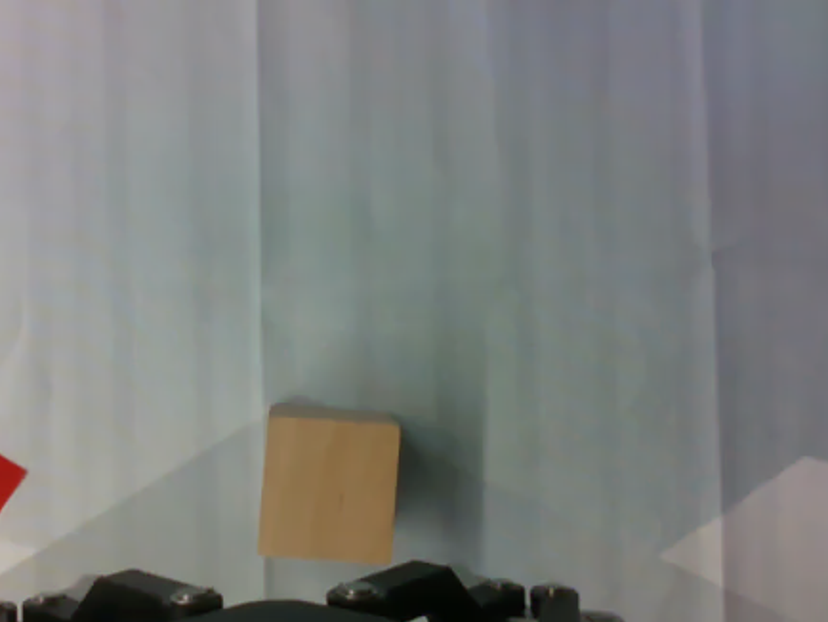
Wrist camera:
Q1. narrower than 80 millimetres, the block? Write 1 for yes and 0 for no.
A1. 1

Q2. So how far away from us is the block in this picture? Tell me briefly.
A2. Around 369 millimetres.

